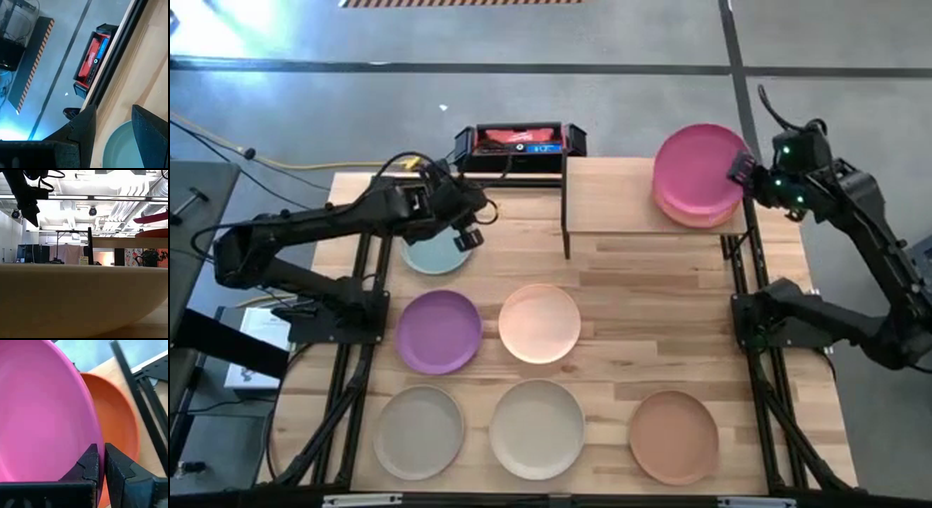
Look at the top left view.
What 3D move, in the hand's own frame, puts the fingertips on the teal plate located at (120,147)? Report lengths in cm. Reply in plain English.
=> Travel 3 centimeters to the right, 17 centimeters down and 15 centimeters forward.
